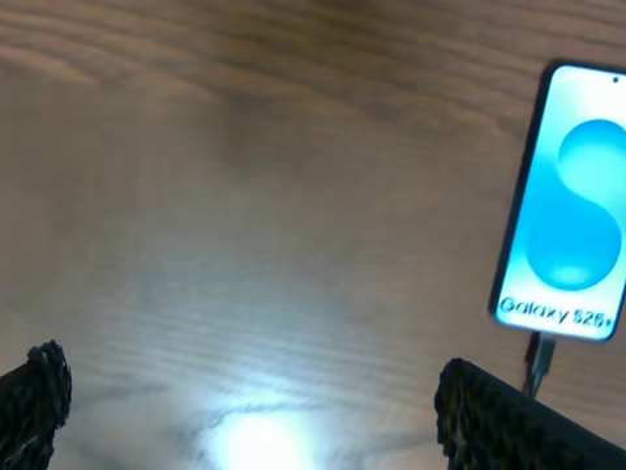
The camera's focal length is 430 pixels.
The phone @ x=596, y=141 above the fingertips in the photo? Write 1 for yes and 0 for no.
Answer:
1
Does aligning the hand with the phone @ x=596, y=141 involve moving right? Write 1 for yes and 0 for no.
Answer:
1
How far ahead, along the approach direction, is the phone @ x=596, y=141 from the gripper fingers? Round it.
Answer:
17 cm
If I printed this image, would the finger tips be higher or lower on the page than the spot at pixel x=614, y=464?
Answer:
higher
